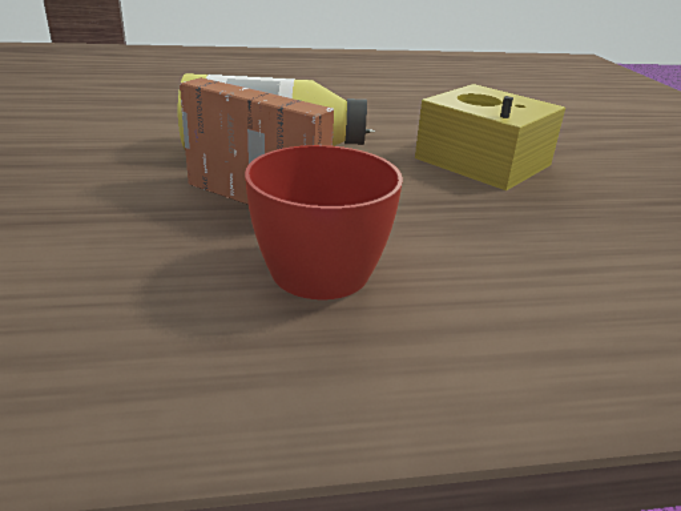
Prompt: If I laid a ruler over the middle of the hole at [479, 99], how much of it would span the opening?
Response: 3.1 cm.

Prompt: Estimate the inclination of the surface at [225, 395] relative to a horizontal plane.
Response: 0 deg.

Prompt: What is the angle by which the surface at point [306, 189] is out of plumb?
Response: 10 deg.

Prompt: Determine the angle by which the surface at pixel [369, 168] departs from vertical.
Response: 3 deg.

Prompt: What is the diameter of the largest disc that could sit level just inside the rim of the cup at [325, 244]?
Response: 6.4 cm.

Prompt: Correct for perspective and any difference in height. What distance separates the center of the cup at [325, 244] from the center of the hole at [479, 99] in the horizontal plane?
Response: 18.9 cm.

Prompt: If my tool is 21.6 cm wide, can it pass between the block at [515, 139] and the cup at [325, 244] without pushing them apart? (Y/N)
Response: N.

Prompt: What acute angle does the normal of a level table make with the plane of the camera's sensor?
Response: 31 deg.

